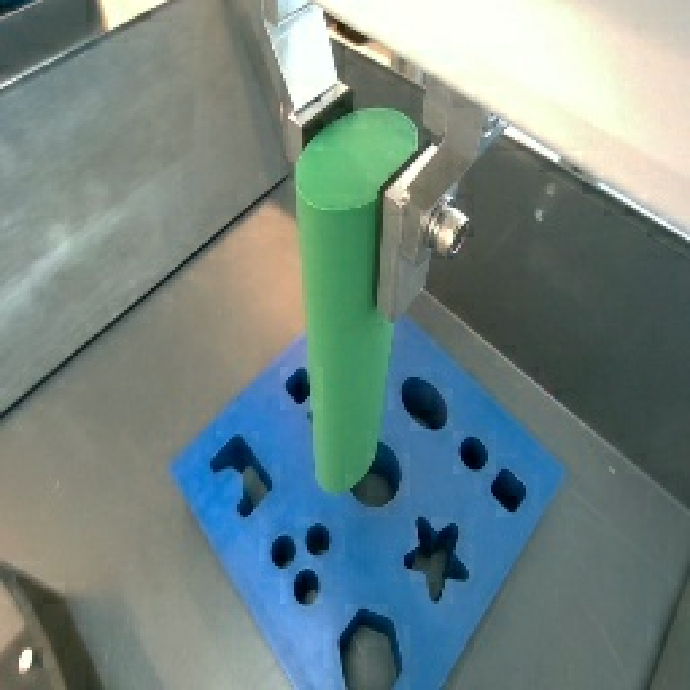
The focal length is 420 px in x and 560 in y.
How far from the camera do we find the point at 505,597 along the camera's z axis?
13.35 inches

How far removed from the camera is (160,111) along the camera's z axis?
48.2 cm

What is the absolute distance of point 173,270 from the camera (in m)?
0.51

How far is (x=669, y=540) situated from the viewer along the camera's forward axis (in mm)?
355

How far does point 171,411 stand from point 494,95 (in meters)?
0.41

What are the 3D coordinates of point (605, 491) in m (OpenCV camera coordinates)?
(0.241, 0.099, 0.375)

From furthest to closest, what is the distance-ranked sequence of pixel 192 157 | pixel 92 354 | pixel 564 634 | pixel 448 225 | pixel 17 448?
pixel 192 157, pixel 92 354, pixel 17 448, pixel 564 634, pixel 448 225

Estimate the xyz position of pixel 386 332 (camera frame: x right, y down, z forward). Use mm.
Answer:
(18, -3, 153)

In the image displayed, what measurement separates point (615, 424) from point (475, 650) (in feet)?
0.67

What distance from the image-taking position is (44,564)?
1.187 ft

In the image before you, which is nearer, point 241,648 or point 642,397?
point 241,648

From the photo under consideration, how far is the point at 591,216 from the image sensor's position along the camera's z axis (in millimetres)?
345

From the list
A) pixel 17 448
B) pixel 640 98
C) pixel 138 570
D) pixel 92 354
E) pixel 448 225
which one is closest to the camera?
pixel 640 98

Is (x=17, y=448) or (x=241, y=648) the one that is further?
(x=17, y=448)

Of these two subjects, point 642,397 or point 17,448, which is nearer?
point 642,397

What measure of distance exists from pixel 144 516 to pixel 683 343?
46.5 cm

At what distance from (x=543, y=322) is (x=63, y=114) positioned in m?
0.51

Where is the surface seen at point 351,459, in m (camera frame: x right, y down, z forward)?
(0.007, 0.040, 0.197)

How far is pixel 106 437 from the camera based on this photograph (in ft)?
1.36

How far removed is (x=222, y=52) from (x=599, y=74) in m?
0.55

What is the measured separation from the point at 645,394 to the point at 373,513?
0.821ft

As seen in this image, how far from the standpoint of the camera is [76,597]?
1.145ft

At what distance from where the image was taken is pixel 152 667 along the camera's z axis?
0.33 meters
